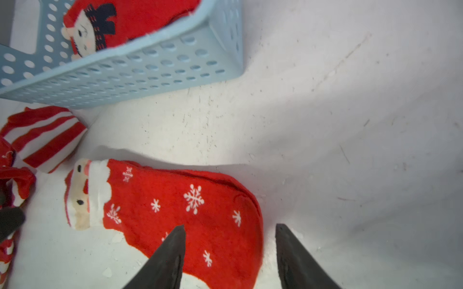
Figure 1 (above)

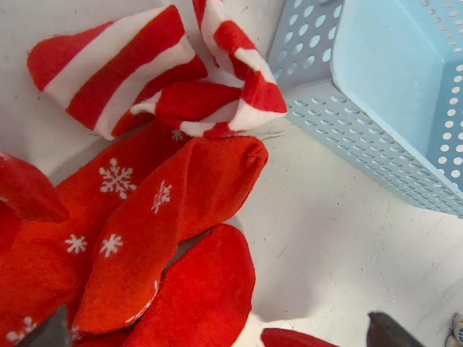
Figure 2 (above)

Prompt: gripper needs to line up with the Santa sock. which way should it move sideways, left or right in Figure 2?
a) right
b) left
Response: b)

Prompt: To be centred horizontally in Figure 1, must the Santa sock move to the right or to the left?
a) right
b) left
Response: a)

